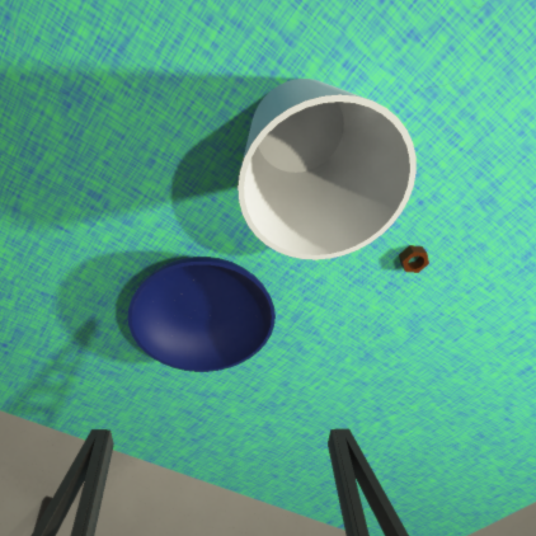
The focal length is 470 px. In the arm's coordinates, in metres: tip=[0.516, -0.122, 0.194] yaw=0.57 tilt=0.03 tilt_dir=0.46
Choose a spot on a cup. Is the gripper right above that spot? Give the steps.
Cup: at (323, 170)
Spot straight below the gripper: (210, 132)
Offset right in the image ≈ 0.076 m
Offset up in the image ≈ -0.022 m
Image right, in the arm's axes = (cos(yaw), sin(yaw)) = (cos(0.57), sin(0.57)) = (0.842, 0.540)
Image up, in the arm's axes = (-sin(yaw), cos(yaw)) = (-0.540, 0.842)
Move = offset right * image right + offset up * image up = 0.076 * (0.842, 0.540) + (-0.022) * (-0.540, 0.842) = (0.076, 0.023) m
Target = tip + move = (0.516, -0.122) + (0.076, 0.023) = (0.592, -0.099) m
Distance to move = sqrt(0.076^2 + 0.023^2) = 0.079 m
Lined up (within 0.02 m)? 0.079 >= 0.02, so no
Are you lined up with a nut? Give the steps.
Nut: at (417, 263)
Spot straight below the gripper: (210, 132)
Offset right in the image ≈ 0.165 m
Offset up in the image ≈ -0.106 m
Image right, in the arm's axes = (cos(yaw), sin(yaw)) = (cos(0.57), sin(0.57)) = (0.842, 0.540)
Image up, in the arm's axes = (-sin(yaw), cos(yaw)) = (-0.540, 0.842)
Move = offset right * image right + offset up * image up = 0.165 * (0.842, 0.540) + (-0.106) * (-0.540, 0.842) = (0.196, 0.000) m
Target = tip + move = (0.516, -0.122) + (0.196, 0.000) = (0.712, -0.122) m
Distance to move = sqrt(0.196^2 + 0.000^2) = 0.196 m
Lined up (within 0.02 m)? 0.196 >= 0.02, so no
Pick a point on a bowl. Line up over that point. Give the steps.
Bowl: at (201, 314)
Spot straight below the gripper: (210, 132)
Offset right in the image ≈ -0.010 m
Offset up in the image ≈ -0.155 m
Image right, in the arm's axes = (cos(yaw), sin(yaw)) = (cos(0.57), sin(0.57)) = (0.842, 0.540)
Image up, in the arm's axes = (-sin(yaw), cos(yaw)) = (-0.540, 0.842)
Move = offset right * image right + offset up * image up = -0.010 * (0.842, 0.540) + (-0.155) * (-0.540, 0.842) = (0.075, -0.136) m
Target = tip + move = (0.516, -0.122) + (0.075, -0.136) = (0.591, -0.258) m
Distance to move = sqrt(0.075^2 + (-0.136)^2) = 0.155 m
Lined up already (within 0.02 m)? 0.155 >= 0.02, so no
